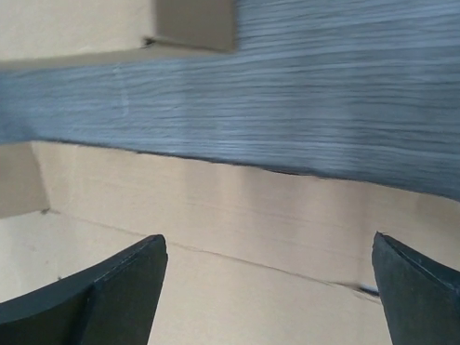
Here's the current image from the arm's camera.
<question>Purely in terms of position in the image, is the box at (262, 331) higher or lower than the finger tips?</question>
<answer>The box at (262, 331) is lower in the image.</answer>
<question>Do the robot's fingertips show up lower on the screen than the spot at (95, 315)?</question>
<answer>No.</answer>
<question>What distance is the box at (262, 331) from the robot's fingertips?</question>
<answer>10.5 centimetres from the fingertips.</answer>
